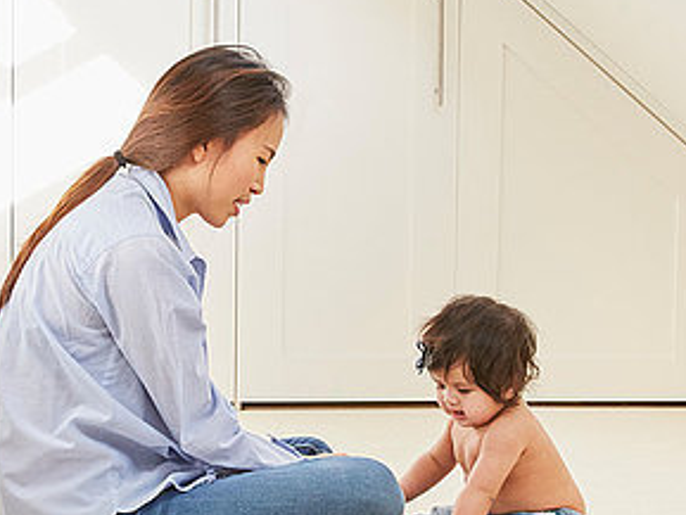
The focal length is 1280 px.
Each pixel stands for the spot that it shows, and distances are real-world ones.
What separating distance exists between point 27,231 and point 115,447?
180 centimetres

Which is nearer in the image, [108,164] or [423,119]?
[108,164]

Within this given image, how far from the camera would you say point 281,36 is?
3.29 metres

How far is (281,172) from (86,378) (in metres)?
1.85

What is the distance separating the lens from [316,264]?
3329mm

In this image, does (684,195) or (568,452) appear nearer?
(568,452)

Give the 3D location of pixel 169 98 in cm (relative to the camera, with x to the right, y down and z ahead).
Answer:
(-22, -20, 160)

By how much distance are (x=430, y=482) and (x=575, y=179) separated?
1.78m

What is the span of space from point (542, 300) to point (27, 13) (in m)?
1.53

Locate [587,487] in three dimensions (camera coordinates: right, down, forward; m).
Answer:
(0.45, 0.42, 2.39)

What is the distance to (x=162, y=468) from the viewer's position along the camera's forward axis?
5.00 ft

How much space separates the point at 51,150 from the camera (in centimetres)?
319

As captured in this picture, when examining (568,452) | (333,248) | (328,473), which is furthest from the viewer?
(333,248)

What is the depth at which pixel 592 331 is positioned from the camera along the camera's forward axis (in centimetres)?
348

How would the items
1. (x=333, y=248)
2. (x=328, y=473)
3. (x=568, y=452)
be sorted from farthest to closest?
(x=333, y=248) > (x=568, y=452) > (x=328, y=473)

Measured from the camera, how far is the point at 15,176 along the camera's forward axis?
125 inches

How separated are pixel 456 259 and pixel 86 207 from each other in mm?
1956

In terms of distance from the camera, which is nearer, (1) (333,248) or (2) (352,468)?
(2) (352,468)

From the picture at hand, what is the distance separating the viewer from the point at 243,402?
3310mm

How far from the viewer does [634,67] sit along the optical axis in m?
3.43

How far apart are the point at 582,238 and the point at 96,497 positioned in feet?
7.32

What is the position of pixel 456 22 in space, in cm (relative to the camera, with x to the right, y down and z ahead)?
(30, -61, 340)

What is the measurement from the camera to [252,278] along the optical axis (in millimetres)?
3291
